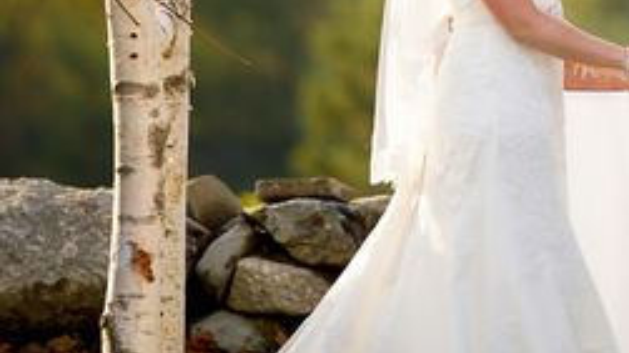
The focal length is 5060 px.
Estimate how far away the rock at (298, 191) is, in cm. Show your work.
Edge pixels: (253, 191), (354, 189)
Physical size ~ 36.2 cm
Apparent size = sqrt((354 - 253)**2 + (191 - 189)**2) = 101 px
Depth = focal length * physical size / apparent size = 5060 * 36.2 / 101 = 1813.6 cm
